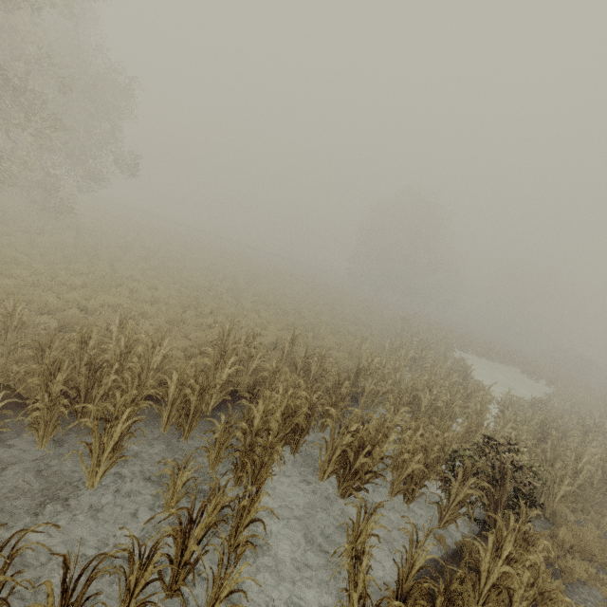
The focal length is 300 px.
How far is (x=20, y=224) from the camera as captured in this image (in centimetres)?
1516

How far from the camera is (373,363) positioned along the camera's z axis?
12.1m

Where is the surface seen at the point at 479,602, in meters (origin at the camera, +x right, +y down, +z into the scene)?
(2.73, 4.64, 4.71)

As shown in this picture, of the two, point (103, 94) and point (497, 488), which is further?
point (103, 94)

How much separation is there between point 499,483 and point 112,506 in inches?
312

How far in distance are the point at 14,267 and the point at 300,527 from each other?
42.0 ft

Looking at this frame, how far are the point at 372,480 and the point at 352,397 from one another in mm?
4574

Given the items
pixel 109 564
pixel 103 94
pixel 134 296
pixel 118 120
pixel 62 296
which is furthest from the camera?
pixel 118 120

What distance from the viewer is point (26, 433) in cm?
549

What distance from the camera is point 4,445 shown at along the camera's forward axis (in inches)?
203

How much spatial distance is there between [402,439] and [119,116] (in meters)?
27.0

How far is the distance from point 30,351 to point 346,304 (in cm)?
2773

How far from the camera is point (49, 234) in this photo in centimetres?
1588

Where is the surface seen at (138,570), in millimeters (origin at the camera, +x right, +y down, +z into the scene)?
(-1912, 3103, 3527)

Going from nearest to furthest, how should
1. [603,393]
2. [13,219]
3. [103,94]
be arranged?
[13,219]
[103,94]
[603,393]

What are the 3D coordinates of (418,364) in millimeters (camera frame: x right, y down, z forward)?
(6425, 3411, 16922)

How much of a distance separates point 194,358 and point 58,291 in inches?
237

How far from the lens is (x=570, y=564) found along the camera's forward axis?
6.30 metres

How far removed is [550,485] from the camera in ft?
27.8

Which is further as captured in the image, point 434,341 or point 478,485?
point 434,341

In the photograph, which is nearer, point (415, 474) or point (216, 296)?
point (415, 474)
